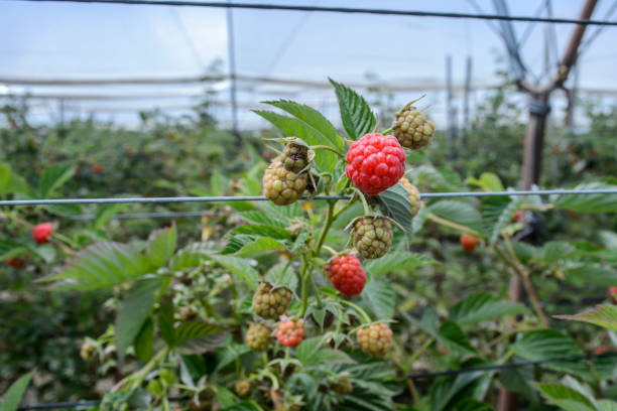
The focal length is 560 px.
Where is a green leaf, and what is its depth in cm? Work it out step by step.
Pixel: (100, 268)
Endpoints: (44, 280), (143, 258)
Span in the image = sqrt((143 - 44)^2 + (280 - 258)^2) = 101 px
Real span: about 5.7 cm
Depth = focal length * real span / span in the image = 560 * 5.7 / 101 = 31.6 cm
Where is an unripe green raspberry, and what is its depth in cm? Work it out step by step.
Pixel: (282, 183)
Endpoints: (265, 170), (299, 196)
Span in the image = sqrt((299 - 265)^2 + (196 - 170)^2) = 43 px
Real span: about 1.6 cm
Depth = focal length * real span / span in the image = 560 * 1.6 / 43 = 20.8 cm
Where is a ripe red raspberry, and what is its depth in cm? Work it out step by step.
Pixel: (375, 163)
Endpoints: (354, 183), (397, 141)
Span in the image = sqrt((397 - 354)^2 + (183 - 141)^2) = 60 px
Real span: about 2.2 cm
Depth = focal length * real span / span in the image = 560 * 2.2 / 60 = 20.5 cm
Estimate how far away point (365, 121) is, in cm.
23.5
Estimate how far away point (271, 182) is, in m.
0.202
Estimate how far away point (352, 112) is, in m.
0.233
